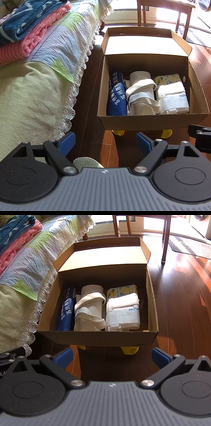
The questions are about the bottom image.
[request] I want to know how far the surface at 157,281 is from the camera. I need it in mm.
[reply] 650 mm.
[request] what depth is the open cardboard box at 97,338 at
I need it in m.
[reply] 0.296 m.
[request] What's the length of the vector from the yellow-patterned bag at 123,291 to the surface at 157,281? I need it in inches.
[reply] 15.9 in.
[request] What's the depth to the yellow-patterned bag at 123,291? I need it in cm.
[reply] 37.0 cm.
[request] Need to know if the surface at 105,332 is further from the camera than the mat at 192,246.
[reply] No.
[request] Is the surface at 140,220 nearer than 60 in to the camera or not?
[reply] Yes.
